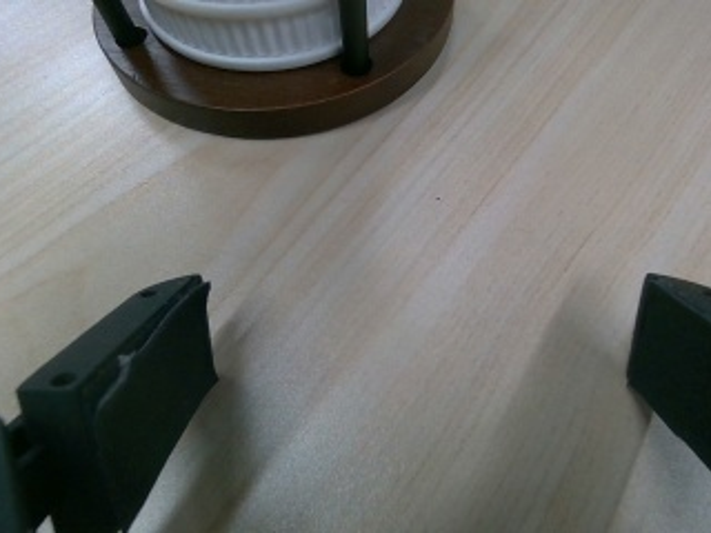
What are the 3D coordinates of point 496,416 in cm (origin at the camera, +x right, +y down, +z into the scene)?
(2.8, 3.0, 9.4)

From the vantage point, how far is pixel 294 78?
0.128 meters

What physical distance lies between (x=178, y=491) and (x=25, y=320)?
5.2 cm

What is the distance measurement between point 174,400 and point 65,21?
14.3 centimetres

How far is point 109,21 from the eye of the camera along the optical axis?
132mm

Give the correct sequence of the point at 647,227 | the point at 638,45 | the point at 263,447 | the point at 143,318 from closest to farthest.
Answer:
1. the point at 143,318
2. the point at 263,447
3. the point at 647,227
4. the point at 638,45

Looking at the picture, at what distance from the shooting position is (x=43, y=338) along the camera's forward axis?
106mm

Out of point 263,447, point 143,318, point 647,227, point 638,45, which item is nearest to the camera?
point 143,318

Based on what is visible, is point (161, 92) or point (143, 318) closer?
point (143, 318)

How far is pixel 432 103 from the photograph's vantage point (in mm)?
136

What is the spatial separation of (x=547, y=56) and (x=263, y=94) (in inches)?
3.41

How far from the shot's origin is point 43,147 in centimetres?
13.1

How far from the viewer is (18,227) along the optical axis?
0.119 m

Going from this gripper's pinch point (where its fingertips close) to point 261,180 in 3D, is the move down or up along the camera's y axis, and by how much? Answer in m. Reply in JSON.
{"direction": "up", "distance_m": 0.029}

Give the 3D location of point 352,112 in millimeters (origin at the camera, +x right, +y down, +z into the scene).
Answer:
(-1, -42, 130)

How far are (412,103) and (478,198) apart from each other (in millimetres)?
36

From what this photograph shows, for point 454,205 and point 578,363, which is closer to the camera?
point 578,363

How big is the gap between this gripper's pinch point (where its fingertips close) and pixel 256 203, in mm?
46

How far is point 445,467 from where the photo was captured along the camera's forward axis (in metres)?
0.090

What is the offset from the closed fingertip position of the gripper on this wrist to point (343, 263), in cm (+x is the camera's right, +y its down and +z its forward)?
(-1.7, -0.8, -0.1)

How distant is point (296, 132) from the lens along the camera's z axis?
13.0 centimetres

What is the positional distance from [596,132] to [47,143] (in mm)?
149

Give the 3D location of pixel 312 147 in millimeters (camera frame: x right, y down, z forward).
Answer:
(-11, -32, 129)

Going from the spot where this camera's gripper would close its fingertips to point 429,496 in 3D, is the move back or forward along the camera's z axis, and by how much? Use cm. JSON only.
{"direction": "back", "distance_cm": 2.5}

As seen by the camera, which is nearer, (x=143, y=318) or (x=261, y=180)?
(x=143, y=318)

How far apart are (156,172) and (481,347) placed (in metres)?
0.092

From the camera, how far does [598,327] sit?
0.336ft
